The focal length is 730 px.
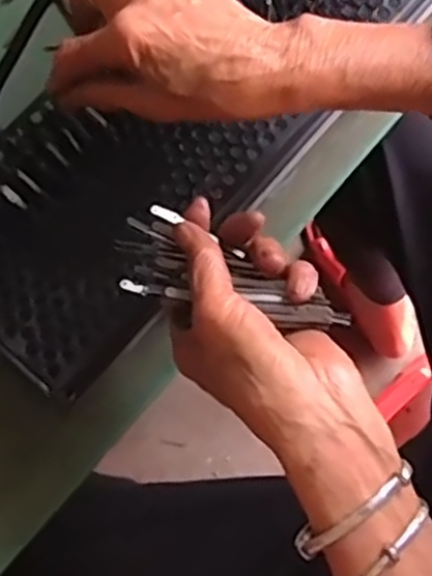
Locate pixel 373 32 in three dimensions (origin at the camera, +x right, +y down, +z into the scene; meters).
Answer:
(0.083, -0.136, 0.377)

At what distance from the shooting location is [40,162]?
433 millimetres

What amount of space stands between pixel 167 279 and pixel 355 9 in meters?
0.232

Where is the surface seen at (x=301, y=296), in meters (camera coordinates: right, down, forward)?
(0.042, 0.004, 0.358)

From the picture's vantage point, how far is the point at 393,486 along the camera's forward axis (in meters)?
0.317

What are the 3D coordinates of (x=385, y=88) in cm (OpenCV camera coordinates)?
(8.8, -10.3, 36.9)

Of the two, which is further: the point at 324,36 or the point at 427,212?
the point at 427,212

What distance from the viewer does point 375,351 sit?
105.7 centimetres

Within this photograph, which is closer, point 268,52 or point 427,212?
point 268,52

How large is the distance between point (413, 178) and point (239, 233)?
9.98 inches

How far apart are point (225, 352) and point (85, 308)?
130 millimetres

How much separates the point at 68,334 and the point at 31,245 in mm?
58

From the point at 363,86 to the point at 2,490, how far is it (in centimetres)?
32.2

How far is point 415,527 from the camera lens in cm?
31.8

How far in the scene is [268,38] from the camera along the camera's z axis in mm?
369

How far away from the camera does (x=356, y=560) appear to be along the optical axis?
31.1cm

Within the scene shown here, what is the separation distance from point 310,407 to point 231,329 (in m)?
0.049

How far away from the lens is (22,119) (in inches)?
18.04

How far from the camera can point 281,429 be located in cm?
31.7

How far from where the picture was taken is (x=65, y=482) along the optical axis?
471 mm
